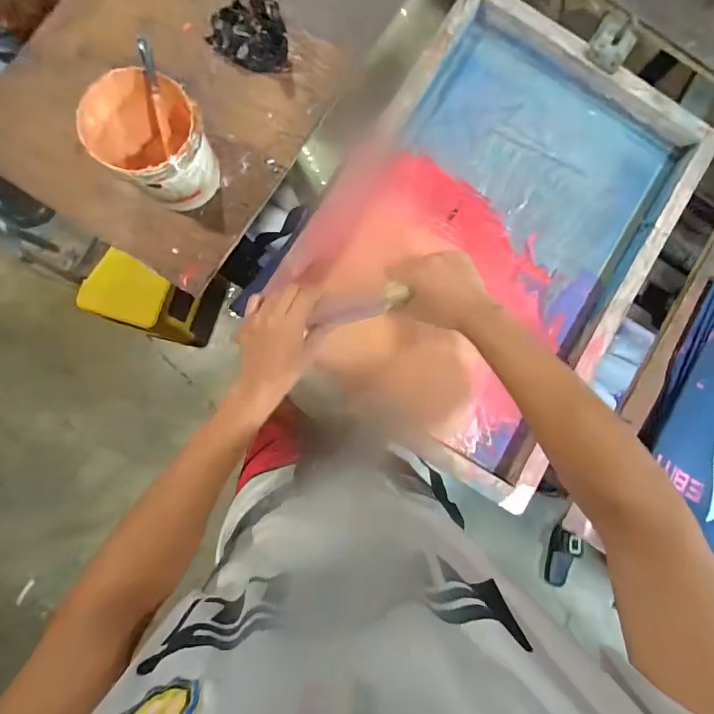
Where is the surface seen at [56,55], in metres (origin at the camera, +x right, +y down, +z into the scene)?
(-0.431, -0.437, 0.601)

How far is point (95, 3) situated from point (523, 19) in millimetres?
632

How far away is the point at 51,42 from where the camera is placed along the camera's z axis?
1.950 feet

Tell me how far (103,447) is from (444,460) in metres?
1.432

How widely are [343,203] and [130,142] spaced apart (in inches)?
11.04

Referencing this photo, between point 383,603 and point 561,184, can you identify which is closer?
point 383,603

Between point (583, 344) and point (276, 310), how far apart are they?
438 millimetres

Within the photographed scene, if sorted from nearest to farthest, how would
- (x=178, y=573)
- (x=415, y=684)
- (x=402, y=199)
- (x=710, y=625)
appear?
1. (x=415, y=684)
2. (x=710, y=625)
3. (x=178, y=573)
4. (x=402, y=199)

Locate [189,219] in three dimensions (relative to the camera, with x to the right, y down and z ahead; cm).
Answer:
(-23.3, -19.5, 57.9)

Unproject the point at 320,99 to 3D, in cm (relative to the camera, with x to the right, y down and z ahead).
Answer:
(-5.4, -39.3, 60.8)

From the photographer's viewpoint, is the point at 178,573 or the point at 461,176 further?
the point at 461,176

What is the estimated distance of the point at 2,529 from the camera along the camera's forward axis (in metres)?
1.429

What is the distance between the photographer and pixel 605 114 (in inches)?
23.47

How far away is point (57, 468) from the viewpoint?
1500mm

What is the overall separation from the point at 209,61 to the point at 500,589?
764 mm

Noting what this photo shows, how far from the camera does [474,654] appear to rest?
24.7cm

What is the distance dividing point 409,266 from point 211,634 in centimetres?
38.0

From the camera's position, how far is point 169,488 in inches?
15.16

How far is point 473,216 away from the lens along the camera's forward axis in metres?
0.591

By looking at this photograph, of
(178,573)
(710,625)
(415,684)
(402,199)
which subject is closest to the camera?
(415,684)

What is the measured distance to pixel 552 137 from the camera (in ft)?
1.978

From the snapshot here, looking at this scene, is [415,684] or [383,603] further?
[383,603]

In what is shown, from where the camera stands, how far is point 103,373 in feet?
5.093
